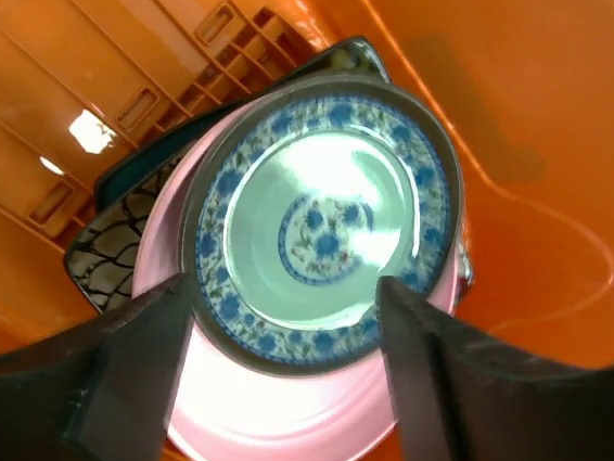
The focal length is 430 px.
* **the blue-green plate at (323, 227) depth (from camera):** 206 millimetres
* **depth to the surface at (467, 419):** 68 millimetres
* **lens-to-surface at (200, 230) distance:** 172 millimetres
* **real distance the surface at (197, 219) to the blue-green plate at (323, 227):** 63 millimetres
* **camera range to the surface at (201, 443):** 182 millimetres
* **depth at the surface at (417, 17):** 226 millimetres
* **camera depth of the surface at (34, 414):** 60 millimetres
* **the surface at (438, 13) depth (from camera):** 217 millimetres
